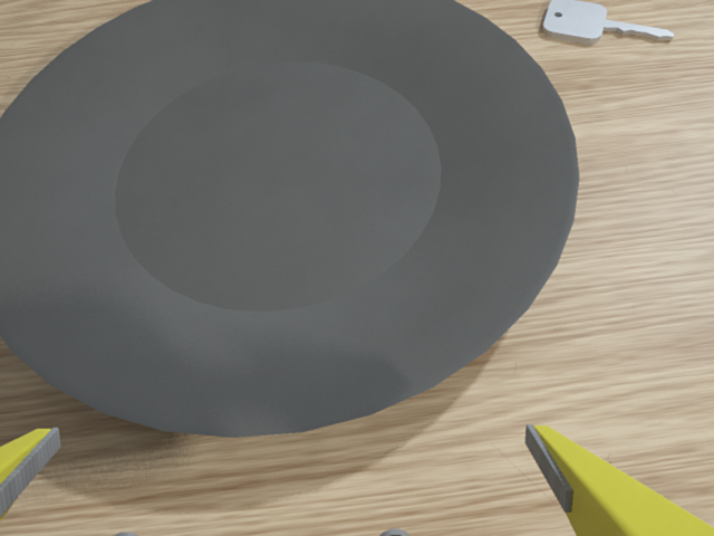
fingertips to the key at [590, 24]: 248 millimeters.
point [252, 298] left/right from fingers: Left 21 millimeters.
alignment offset from the tool axis to the plate at [277, 209]: Left 14 millimeters, up 35 millimeters.
sideways alignment to point [121, 108]: Left 84 millimeters.
finger-to-point [473, 246] gap: 104 millimeters.
depth of the plate at [277, 209]: 236 millimeters.
